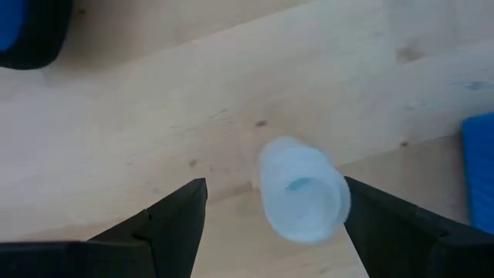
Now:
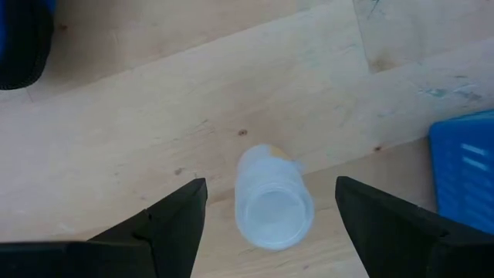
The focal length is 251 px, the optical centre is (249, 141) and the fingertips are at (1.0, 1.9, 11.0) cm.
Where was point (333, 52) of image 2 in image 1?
[358, 40]
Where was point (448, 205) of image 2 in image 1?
[485, 207]
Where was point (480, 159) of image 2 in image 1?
out of view
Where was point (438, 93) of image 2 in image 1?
[472, 85]
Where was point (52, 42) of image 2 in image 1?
[70, 26]
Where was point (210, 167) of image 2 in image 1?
[227, 160]
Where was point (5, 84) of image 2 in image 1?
[20, 65]
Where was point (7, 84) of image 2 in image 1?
[23, 65]
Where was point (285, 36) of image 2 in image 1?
[308, 24]
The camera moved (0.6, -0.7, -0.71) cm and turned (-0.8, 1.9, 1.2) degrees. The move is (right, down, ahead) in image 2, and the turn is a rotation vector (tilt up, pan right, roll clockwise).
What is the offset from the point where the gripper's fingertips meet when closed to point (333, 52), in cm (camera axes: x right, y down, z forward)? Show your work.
In image 1: (358, 40)
Lens distortion: small
Without the rotation = (358, 40) rotated by (0.8, -1.9, -1.2) degrees = (347, 35)
Shift in y = 35 - 52 = -17 px
Pixels from centre = 35 - 141 = -106 px
Depth = (focal length * move down - pixels from centre * move ahead) / shift = (251 * (-0.7) - (-106) * (-0.71)) / (-17) = (-175.7 - 75.26) / (-17) = -250.96 / (-17) = 14.8 cm
Right of the camera = (x - centre x) * depth / focal length = (333 - 249) * 14.8 / 251 = 5.0 cm
Down from the camera = (y - centre y) * depth / focal length = (52 - 141) * 14.8 / 251 = -5.2 cm
From the fingertips = (right, down, depth) - fingertips = (5.0, -5.2, 14.8) - (1.0, 1.9, 11.0) = (4.0, -7.1, 3.8) cm
Between the fingers? no
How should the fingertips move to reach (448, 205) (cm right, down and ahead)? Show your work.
In image 1: (485, 207)
Lens distortion: small
Without the rotation = (485, 207) rotated by (0.8, -1.9, -1.2) degrees = (470, 197)
Shift in x = 470 - 448 = 22 px
Pixels from centre = 470 - 249 = 221 px
Depth = (focal length * move right - pixels from centre * move ahead) / shift = (251 * 0.6 - 221 * (-0.71)) / 22 = (150.6 - (-156.91)) / 22 = 307.51 / 22 = 14.0 cm
Right of the camera: about 11.3 cm
Down from the camera: about 3.6 cm
From the fingertips = (right, down, depth) - fingertips = (11.3, 3.6, 14.0) - (1.0, 1.9, 11.0) = (10.3, 1.7, 3.0) cm
Between the fingers? no
